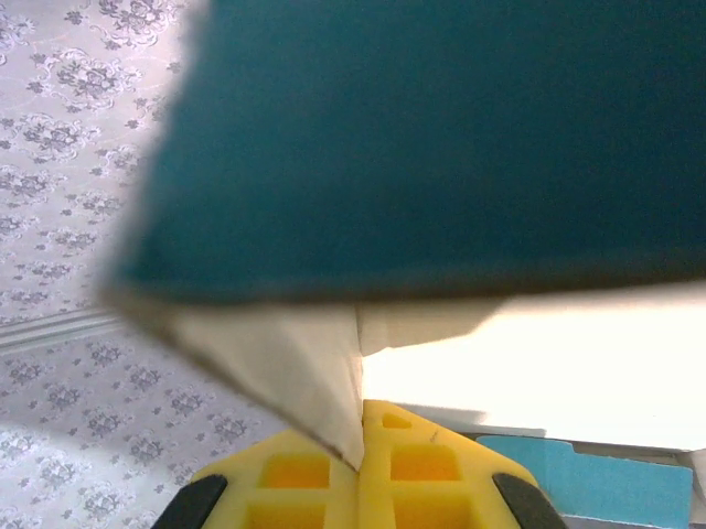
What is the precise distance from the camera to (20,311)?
69.6 centimetres

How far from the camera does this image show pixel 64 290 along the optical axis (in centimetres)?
68.3

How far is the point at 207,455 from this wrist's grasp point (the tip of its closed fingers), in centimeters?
65.9

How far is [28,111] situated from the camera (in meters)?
0.427

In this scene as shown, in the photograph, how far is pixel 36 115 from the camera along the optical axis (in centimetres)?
43.2

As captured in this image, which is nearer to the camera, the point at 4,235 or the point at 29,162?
the point at 29,162

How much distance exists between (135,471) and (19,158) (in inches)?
18.32

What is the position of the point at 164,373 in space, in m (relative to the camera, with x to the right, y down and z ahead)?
(-0.318, 0.182, 0.720)

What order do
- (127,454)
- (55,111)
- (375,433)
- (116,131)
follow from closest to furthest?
(375,433) < (55,111) < (116,131) < (127,454)

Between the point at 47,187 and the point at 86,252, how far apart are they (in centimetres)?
13.8

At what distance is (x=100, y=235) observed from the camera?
0.600 meters

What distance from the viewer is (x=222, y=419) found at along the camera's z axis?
2.244ft

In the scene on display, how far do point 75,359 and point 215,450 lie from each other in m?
0.297

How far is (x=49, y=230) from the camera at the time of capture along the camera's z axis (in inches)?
22.28

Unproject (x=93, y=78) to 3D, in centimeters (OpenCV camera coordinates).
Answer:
(-25.5, -18.2, 41.6)

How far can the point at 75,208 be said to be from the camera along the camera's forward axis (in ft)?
1.795

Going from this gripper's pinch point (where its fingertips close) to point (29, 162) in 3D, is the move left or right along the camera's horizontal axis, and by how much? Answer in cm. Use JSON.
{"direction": "left", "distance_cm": 36.3}

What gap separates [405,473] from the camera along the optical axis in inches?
2.80

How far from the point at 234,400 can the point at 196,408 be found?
6.0cm

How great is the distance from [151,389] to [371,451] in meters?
0.740

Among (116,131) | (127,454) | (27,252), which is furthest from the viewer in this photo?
(127,454)

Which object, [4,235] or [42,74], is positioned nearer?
[42,74]

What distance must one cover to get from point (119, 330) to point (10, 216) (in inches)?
11.28

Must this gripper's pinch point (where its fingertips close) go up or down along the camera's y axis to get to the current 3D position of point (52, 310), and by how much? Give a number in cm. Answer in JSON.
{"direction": "down", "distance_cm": 4.1}

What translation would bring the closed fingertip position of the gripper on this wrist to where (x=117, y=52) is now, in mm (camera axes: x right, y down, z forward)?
(-224, -236, 307)

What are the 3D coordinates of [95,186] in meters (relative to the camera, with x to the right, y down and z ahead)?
(-0.319, -0.097, 0.527)

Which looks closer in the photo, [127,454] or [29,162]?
[29,162]
